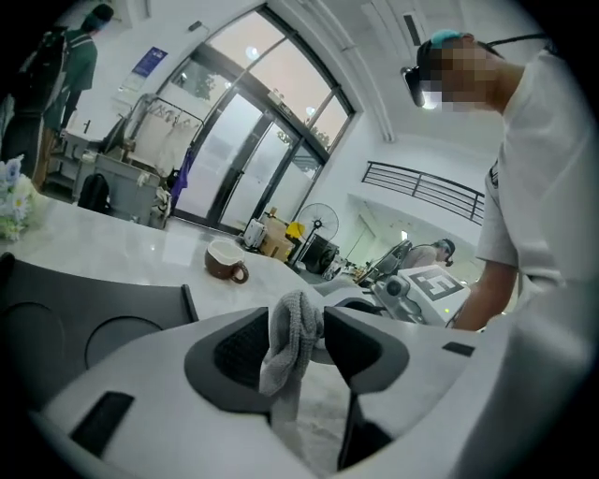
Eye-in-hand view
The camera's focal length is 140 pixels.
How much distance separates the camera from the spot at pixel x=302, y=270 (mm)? 3076 mm from the camera.
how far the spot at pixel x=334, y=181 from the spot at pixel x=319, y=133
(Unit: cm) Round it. Approximately 119 cm.
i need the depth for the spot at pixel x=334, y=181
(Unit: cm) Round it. Roughly 326 cm from the viewpoint.
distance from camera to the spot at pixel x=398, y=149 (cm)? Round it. Its depth is about 324 cm.
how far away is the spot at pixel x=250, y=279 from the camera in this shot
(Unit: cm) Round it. Its depth is about 40 cm.
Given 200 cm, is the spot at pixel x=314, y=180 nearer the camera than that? no
